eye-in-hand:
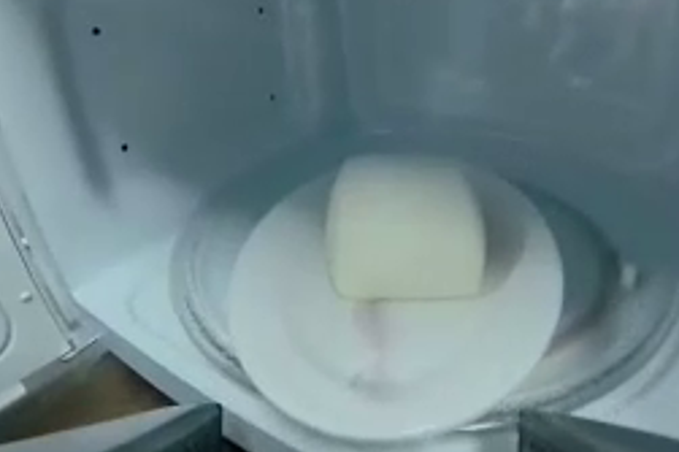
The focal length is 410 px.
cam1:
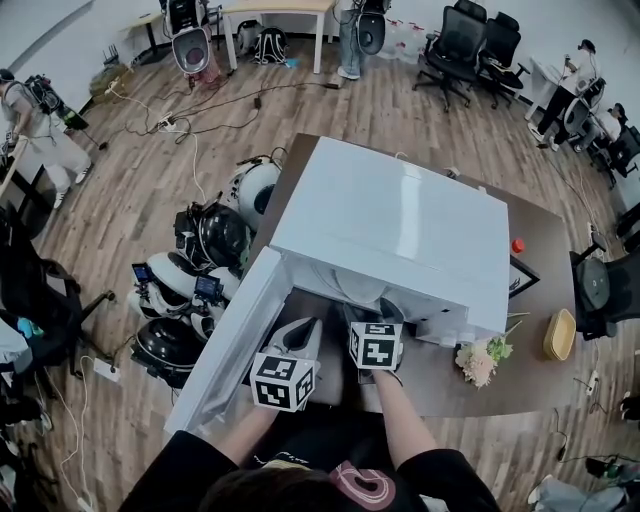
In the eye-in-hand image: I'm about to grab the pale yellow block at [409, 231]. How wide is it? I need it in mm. 58 mm
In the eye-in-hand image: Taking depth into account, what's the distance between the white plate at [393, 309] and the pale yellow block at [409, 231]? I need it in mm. 29 mm
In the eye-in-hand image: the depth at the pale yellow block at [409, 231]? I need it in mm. 145 mm
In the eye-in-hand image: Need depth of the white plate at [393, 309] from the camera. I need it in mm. 147 mm
